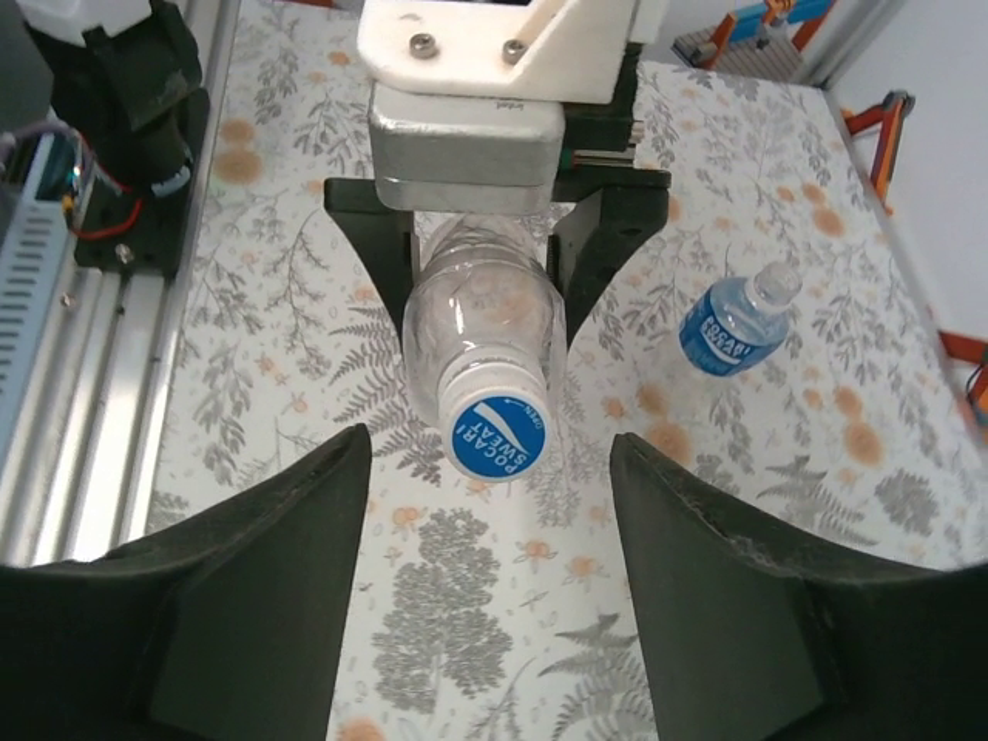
From where this photo was taken, how far away is the cap, in cm?
Answer: approx. 15.7 centimetres
Ignore everything else; how wide is the blue-label bottle, in cm?
Answer: approx. 6.3 centimetres
What's the as-the-crow-flies distance from the blue-label bottle at (729,324) to the metal rail at (62,386), in cm?
Answer: approx. 45.8 centimetres
how long is the blue-label bottle
Give it in cm.
Answer: approx. 9.2 centimetres
